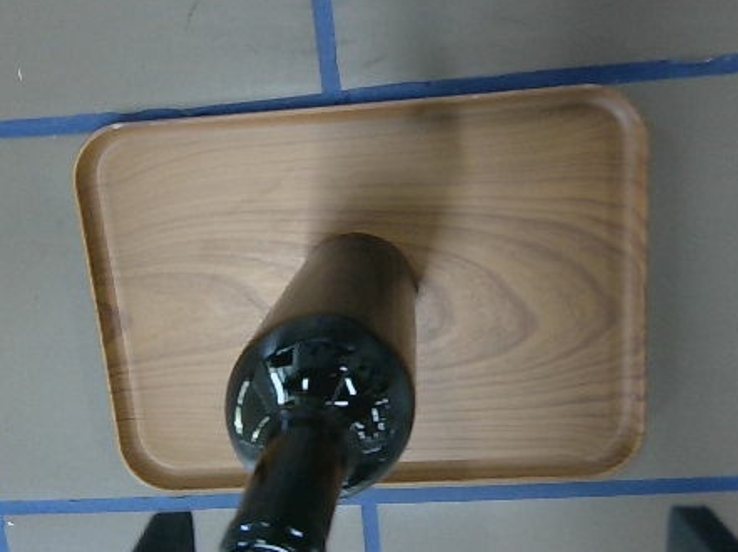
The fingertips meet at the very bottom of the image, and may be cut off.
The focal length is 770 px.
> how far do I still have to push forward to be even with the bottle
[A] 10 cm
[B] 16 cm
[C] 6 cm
A
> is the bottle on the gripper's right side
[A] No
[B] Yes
A
